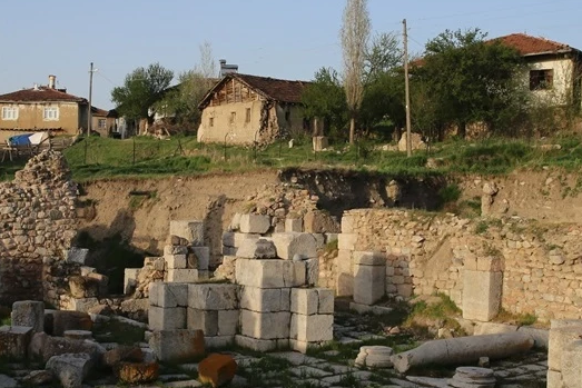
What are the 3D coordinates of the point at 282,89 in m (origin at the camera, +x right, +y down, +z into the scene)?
(-0.56, -5.77, 49.66)

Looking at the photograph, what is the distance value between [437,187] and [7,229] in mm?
17082

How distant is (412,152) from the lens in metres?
36.8

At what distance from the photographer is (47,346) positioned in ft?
39.4

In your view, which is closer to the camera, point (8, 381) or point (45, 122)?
point (8, 381)

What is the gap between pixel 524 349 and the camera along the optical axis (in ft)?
45.8

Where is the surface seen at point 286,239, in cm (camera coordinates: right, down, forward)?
(-9, 74, 1440)

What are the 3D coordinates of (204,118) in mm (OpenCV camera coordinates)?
(-4933, -4266, 50106)

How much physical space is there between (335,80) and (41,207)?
3207 cm

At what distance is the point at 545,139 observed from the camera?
38058mm

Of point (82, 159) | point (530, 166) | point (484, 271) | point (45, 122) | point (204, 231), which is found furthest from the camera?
point (45, 122)

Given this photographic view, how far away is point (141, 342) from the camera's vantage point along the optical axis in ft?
46.7

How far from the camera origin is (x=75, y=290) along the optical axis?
18.4 metres

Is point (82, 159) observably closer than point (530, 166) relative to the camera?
No

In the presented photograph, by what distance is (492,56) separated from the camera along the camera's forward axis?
43.2 m

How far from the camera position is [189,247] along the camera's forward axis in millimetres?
17923

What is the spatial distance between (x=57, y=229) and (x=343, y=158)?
1812 centimetres

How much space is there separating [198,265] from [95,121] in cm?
4811

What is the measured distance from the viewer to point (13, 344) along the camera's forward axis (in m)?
12.4

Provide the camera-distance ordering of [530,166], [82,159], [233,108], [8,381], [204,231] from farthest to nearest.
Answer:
[233,108] > [82,159] > [530,166] > [204,231] > [8,381]

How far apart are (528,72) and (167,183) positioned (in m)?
22.8

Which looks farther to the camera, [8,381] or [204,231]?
[204,231]

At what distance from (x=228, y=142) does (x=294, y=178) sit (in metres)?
17.9
